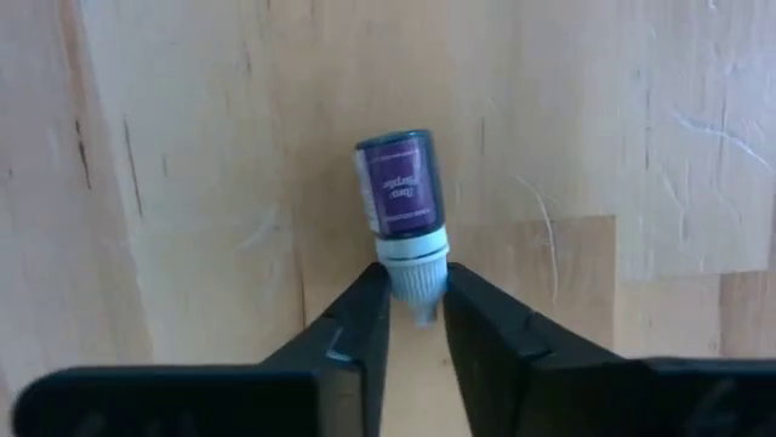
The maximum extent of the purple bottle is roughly 0.044 m.
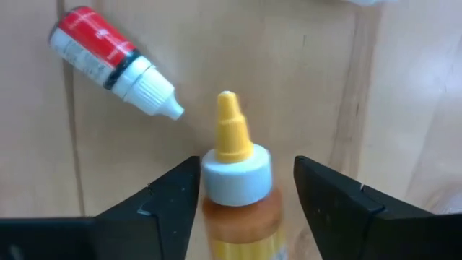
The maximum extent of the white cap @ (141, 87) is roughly 0.026 m.
